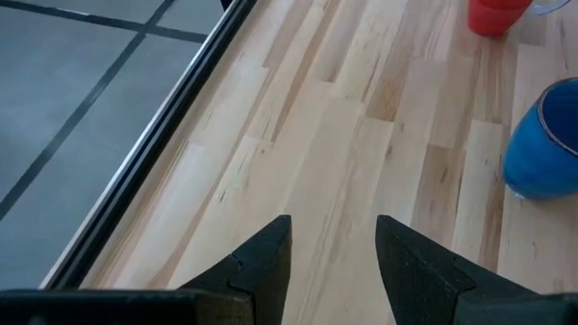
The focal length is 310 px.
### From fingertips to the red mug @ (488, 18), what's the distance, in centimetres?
43.5 cm

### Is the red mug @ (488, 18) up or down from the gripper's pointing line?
up

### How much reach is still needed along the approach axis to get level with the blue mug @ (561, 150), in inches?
5.4 in

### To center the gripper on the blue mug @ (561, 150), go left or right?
right

